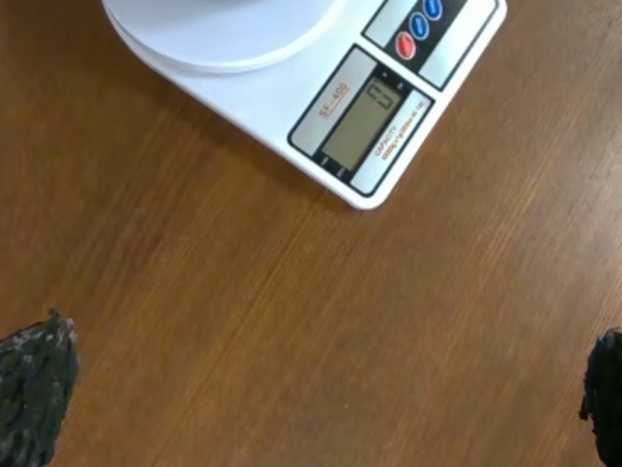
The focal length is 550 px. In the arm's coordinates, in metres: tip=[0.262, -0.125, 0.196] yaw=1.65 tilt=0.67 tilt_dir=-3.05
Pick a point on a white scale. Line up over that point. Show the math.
White scale: at (327, 60)
Spot straight below the gripper: (339, 308)
Offset right in the image ~ -0.009 m
Offset up in the image ~ 0.133 m
Image right, in the arm's axes = (cos(yaw), sin(yaw)) = (cos(1.65), sin(1.65)) = (-0.079, 0.997)
Image up, in the arm's axes = (-sin(yaw), cos(yaw)) = (-0.997, -0.079)
Move = offset right * image right + offset up * image up = -0.009 * (-0.079, 0.997) + 0.133 * (-0.997, -0.079) = (-0.132, -0.019) m
Target = tip + move = (0.262, -0.125) + (-0.132, -0.019) = (0.130, -0.144) m
Distance to move = sqrt((-0.132)**2 + (-0.019)**2) = 0.133 m
Lined up already (within 0.02 m)? 0.133 >= 0.02, so no
